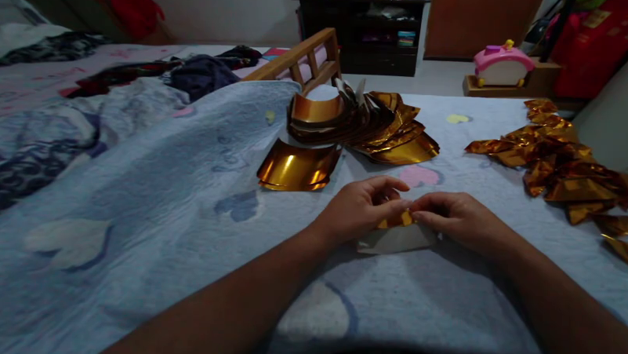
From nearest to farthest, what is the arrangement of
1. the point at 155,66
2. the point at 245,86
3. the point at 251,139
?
the point at 245,86
the point at 251,139
the point at 155,66

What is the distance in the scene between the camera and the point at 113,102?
0.57m

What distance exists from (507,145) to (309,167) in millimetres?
359

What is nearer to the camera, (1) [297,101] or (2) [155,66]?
(1) [297,101]

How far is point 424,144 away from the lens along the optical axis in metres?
0.40

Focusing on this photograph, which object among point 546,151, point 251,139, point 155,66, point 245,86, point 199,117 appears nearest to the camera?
point 546,151

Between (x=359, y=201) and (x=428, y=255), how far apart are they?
13.0 cm

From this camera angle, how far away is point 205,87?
59.1 centimetres

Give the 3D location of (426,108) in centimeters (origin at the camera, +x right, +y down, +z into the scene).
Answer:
(27.8, -22.3, 54.2)

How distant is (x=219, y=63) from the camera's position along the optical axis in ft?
2.05

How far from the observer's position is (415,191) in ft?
1.24

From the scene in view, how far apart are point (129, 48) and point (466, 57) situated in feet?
7.85

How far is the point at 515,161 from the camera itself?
35.1cm

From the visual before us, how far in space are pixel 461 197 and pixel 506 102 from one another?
45.8 centimetres

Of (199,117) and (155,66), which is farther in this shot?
(155,66)

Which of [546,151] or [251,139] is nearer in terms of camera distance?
[546,151]

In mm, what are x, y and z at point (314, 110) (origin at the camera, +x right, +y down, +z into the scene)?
(-2, -169, 465)

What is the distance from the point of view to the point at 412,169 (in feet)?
1.34

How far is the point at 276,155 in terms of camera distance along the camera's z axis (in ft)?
1.50

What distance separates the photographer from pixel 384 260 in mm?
323

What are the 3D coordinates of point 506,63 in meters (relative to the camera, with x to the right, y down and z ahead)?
(0.806, -0.627, 0.771)

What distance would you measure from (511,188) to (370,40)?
191.9 cm

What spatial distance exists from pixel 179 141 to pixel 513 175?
1.851 ft
